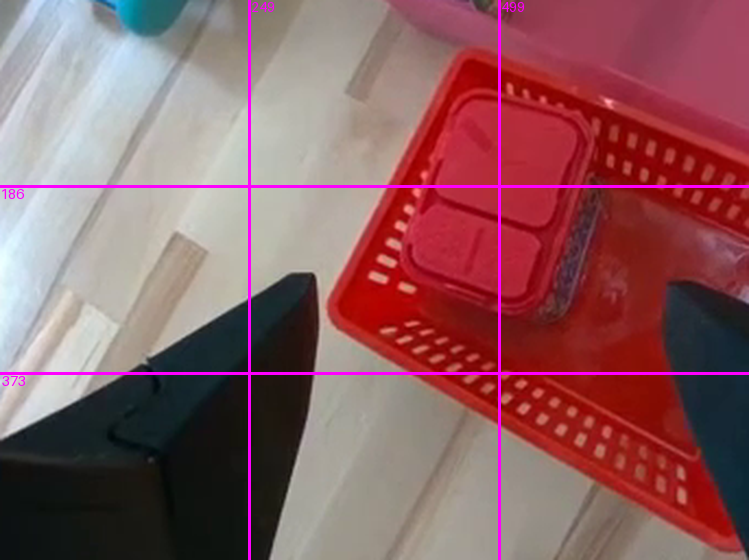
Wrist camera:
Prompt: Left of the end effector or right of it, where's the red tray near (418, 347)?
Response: left

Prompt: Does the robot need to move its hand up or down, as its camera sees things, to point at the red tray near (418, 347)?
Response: down

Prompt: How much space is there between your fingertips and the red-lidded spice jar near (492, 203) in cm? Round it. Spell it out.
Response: eleven centimetres

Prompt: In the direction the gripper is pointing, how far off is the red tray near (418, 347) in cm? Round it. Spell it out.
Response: twelve centimetres

